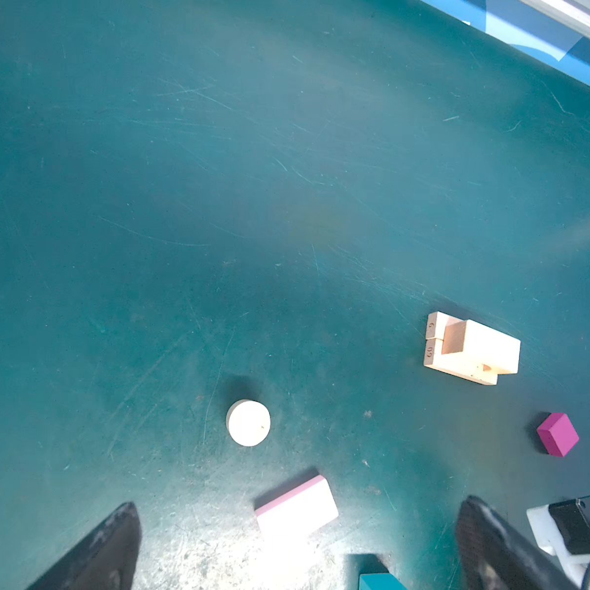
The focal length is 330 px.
side offset from the gripper to the magenta cube (cm; use signs: + is right) = 26.8
the magenta cube offset from fingertips along pointing direction (cm) = 19.0
